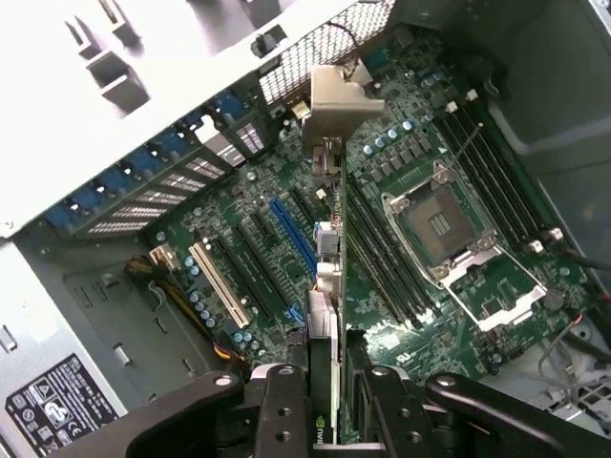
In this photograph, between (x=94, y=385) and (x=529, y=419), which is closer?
(x=529, y=419)

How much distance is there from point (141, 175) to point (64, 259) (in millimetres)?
70

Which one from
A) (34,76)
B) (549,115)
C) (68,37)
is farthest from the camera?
(34,76)

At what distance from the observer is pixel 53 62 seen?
0.35m

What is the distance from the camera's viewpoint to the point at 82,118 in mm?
355

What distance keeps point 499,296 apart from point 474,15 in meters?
0.23

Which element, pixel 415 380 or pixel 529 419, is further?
pixel 415 380

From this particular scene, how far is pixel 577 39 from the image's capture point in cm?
21.3

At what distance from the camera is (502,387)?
0.35m

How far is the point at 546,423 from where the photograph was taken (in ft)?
0.27

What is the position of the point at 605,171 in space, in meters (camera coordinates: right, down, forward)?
(0.207, -0.043, 0.255)

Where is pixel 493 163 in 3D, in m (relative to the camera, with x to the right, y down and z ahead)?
(0.167, -0.062, 0.331)

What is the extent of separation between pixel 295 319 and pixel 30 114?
317mm

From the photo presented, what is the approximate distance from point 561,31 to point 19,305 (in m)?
0.34

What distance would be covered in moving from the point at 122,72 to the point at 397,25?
0.24 meters

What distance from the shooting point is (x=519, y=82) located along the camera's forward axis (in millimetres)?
284

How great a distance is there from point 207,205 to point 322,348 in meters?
0.23

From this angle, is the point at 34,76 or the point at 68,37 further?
the point at 34,76

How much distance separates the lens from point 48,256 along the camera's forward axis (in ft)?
0.71

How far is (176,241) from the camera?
13.40 inches

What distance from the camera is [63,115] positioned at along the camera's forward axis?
35.4 cm

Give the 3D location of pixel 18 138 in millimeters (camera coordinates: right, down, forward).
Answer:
(-272, -90, 354)

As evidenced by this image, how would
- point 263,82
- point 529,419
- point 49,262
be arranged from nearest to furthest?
point 529,419 → point 49,262 → point 263,82
